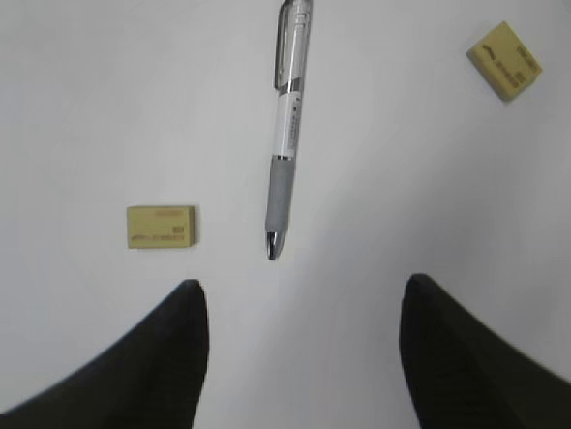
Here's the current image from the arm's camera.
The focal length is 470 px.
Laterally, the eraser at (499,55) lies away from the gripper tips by 101 millimetres to the right.
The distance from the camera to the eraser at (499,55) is 244 millimetres.
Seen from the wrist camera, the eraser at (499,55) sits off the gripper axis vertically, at 46 millimetres up.
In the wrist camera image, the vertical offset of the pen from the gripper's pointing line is 63 millimetres up.
